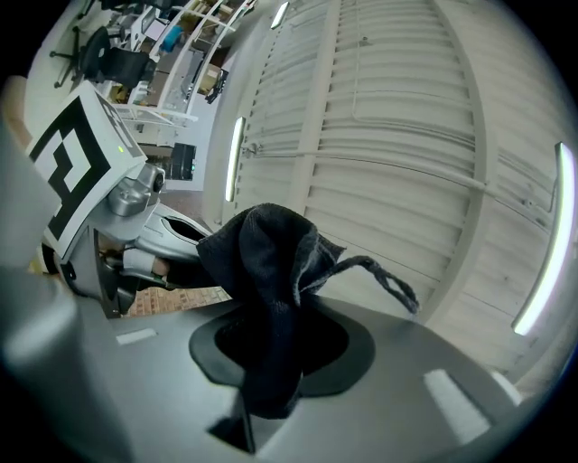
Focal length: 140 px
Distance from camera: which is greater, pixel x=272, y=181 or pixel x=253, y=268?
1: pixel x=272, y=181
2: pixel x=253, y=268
1: pixel x=272, y=181
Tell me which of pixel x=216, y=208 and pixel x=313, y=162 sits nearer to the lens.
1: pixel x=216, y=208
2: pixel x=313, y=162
2: pixel x=313, y=162
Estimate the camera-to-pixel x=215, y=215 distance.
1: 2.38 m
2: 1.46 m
1: 2.38 m
